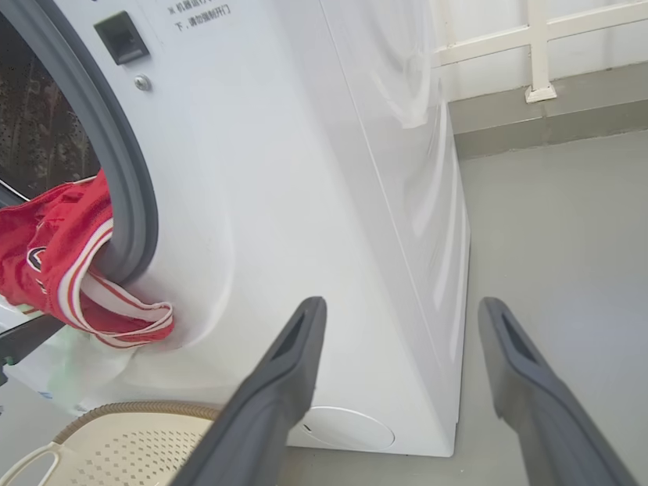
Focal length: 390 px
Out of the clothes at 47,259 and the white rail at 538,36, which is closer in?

The clothes, it seems.

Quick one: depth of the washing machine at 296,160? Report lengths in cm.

Roughly 19.3 centimeters.

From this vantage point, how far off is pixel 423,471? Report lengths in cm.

Pixel 423,471 sits about 37.9 centimeters away.

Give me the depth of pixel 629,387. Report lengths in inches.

Approximately 14.4 inches.

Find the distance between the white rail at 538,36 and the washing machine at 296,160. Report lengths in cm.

Estimated: 82.0 centimeters.

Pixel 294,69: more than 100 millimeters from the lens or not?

Yes.

